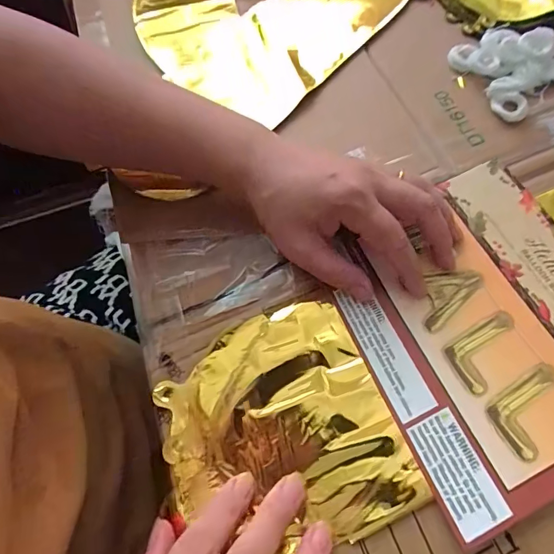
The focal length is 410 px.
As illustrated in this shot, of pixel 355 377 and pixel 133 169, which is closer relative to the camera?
pixel 355 377

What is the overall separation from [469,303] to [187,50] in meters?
0.34

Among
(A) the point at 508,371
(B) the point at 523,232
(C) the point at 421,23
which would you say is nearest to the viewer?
(A) the point at 508,371

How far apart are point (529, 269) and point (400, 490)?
0.16m

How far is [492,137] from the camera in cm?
31.3

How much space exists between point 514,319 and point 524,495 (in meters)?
0.10

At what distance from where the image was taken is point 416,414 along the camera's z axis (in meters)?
0.24

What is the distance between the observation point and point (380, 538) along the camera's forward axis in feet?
0.74

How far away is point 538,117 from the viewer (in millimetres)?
315

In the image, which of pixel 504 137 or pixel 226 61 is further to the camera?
pixel 226 61

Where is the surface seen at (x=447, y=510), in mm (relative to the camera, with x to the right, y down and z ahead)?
(89, 120, 218)

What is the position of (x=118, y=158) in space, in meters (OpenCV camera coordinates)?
(-0.113, -0.086, 0.305)

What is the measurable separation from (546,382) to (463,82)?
10.34 inches

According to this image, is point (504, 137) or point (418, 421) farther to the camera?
point (504, 137)

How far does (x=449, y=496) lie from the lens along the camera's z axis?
8.67 inches

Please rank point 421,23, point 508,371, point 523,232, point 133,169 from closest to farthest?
point 508,371 → point 523,232 → point 133,169 → point 421,23

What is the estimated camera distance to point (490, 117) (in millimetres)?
322

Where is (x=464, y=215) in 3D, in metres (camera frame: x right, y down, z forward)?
(0.136, -0.044, 0.283)

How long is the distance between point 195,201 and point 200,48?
6.90 inches

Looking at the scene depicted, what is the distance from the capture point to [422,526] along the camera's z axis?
0.22 meters

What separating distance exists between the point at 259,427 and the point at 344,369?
0.196 feet

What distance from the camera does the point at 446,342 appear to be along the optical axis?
253mm

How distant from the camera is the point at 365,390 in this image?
9.83 inches
